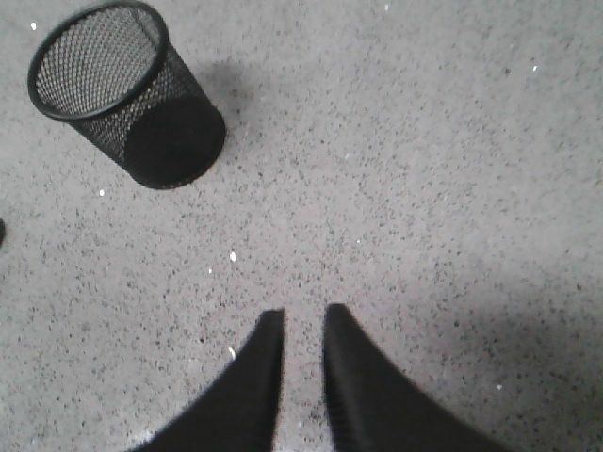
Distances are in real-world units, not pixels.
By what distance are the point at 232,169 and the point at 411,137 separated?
12.8 cm

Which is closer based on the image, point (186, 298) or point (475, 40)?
point (186, 298)

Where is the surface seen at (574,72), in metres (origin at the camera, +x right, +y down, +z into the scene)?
(0.175, -0.094, 0.303)

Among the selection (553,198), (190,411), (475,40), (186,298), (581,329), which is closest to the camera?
(190,411)

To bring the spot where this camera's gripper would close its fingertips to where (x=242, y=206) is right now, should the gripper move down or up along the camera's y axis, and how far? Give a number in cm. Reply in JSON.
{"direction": "up", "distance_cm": 3.8}

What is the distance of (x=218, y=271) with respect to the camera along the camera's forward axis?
11.92 inches

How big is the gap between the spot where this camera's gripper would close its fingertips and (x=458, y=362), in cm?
16.2

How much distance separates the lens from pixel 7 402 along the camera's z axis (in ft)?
0.980

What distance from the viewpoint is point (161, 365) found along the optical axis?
285 millimetres

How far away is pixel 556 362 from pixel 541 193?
96 millimetres

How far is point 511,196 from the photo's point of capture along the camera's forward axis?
27.9 cm

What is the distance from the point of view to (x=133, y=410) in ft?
0.912

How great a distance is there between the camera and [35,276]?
1.094ft

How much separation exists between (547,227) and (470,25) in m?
0.162

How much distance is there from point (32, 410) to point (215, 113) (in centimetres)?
22.8

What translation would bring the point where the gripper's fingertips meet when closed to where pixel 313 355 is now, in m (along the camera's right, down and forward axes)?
(0.004, 0.049, 0.151)

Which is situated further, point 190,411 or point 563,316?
point 563,316

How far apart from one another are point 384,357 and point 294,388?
0.628 feet

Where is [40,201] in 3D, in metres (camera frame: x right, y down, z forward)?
(-0.205, -0.012, 0.361)

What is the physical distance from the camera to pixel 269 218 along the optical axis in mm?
310

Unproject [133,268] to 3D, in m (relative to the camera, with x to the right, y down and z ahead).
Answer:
(-0.118, 0.036, 0.318)

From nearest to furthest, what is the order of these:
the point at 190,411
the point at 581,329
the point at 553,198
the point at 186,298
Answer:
the point at 190,411 → the point at 581,329 → the point at 553,198 → the point at 186,298

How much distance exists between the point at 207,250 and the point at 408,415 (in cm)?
25.6

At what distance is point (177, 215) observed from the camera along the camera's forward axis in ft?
1.076

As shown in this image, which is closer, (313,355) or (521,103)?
(313,355)

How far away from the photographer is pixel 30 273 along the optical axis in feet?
1.102

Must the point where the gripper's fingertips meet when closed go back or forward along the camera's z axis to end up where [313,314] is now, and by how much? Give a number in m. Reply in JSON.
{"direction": "forward", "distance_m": 0.161}
